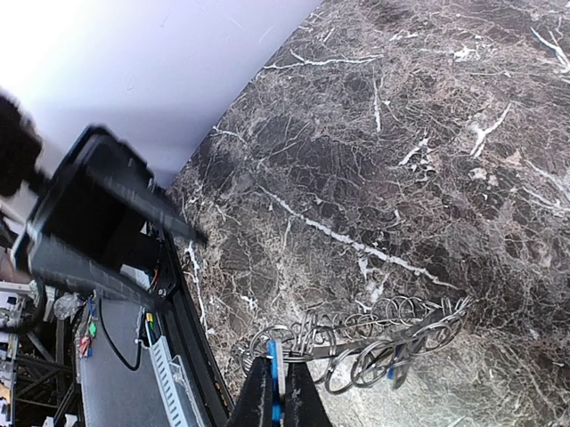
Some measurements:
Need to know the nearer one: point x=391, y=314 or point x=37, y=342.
Point x=391, y=314
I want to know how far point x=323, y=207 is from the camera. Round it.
0.32 m
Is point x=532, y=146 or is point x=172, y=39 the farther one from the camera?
Point x=172, y=39
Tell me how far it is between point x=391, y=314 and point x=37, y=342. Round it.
3.81 m
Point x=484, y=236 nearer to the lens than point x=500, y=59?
Yes
